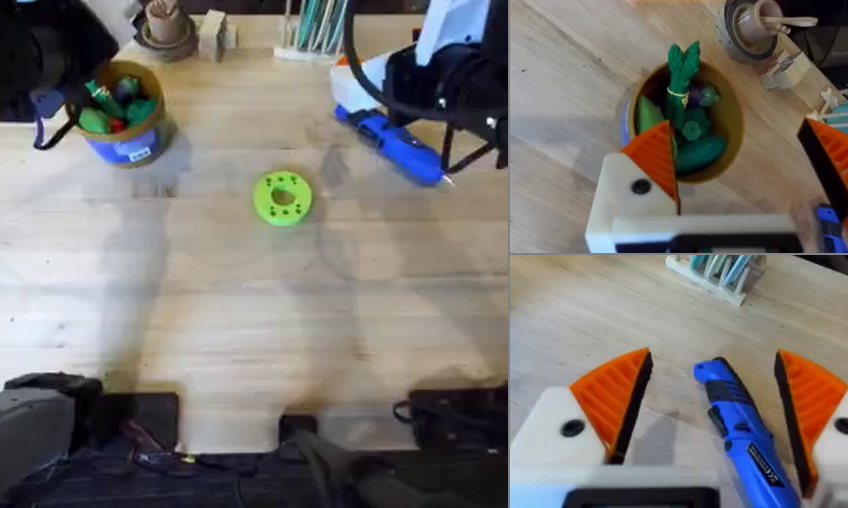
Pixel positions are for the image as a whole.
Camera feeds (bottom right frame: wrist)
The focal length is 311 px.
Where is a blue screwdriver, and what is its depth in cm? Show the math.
Pixel: (737, 432)
Edge pixels: (724, 445), (767, 427)
Span in pixels = √((767 − 724)² + (445 − 427)²) = 47 px
Real span ≈ 5.1 cm
Distance = focal length × real span / span in pixels = 311 × 5.1 / 47 = 33.7 cm
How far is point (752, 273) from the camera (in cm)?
47.4
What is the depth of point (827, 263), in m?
1.67
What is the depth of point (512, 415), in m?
0.34
